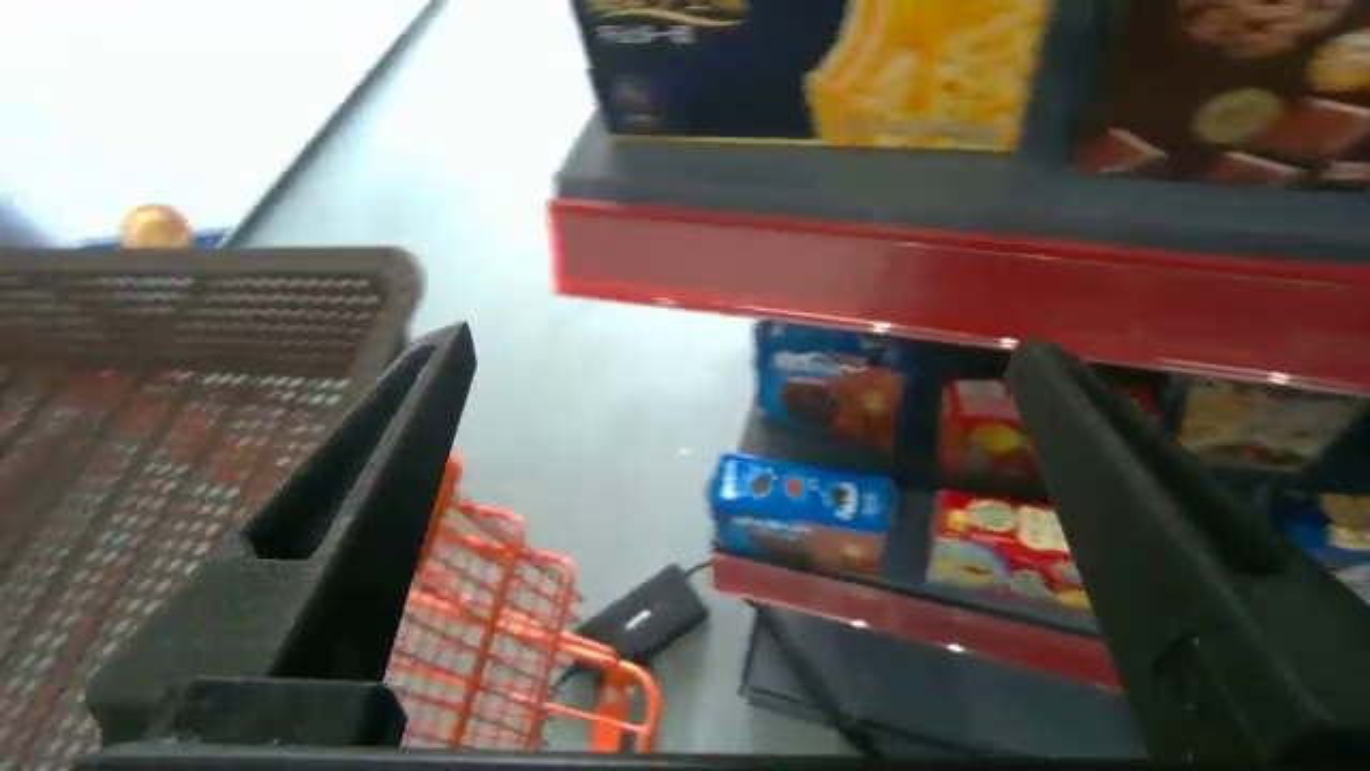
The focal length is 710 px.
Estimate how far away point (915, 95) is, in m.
0.23
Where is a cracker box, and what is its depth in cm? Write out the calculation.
Location: (801, 515)
Endpoints: (712, 501), (885, 530)
Span in pixels = sqrt((885 - 712)**2 + (530 - 501)**2) = 175 px
True span ~ 12.9 cm
Distance from the camera = focal length * true span / span in pixels = 710 * 12.9 / 175 = 52.3 cm
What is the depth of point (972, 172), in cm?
23.5
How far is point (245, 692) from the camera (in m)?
0.07
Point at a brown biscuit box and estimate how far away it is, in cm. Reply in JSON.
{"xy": [1234, 93], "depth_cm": 19.2}
